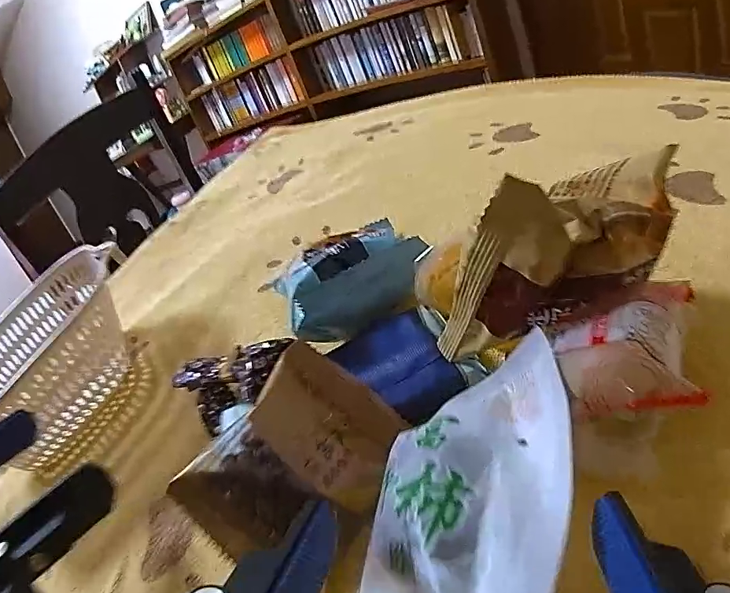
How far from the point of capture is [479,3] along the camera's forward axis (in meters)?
1.359

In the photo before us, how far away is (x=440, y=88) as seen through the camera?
69.95 inches

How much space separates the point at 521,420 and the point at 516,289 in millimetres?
45

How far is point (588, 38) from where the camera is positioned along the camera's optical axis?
1387mm

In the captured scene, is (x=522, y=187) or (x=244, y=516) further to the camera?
(x=244, y=516)

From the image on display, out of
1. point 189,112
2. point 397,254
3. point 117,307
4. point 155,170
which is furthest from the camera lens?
point 155,170

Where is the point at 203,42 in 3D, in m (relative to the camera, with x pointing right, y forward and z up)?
(-0.842, 2.060, 1.258)

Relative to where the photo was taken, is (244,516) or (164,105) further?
(164,105)

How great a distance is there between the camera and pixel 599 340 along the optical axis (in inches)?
5.09

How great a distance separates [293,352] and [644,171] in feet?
0.467

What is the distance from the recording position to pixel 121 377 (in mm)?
297

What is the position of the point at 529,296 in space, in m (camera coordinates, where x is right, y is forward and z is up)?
(0.051, 0.146, 0.001)

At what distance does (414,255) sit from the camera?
0.228 m

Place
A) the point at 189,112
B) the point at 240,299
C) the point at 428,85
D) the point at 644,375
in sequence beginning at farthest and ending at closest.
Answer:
the point at 189,112, the point at 428,85, the point at 240,299, the point at 644,375

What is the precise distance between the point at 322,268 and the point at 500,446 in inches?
5.09

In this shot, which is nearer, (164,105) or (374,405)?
(374,405)

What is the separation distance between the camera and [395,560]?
10.5 centimetres

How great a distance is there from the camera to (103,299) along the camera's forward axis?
271 mm

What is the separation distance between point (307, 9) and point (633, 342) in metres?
2.008

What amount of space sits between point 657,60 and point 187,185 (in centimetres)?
146.8

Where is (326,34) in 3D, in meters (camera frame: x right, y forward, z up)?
(-0.198, 1.707, 1.027)

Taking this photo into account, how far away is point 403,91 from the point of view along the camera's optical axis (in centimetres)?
186.4

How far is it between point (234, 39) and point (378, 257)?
7.370 ft
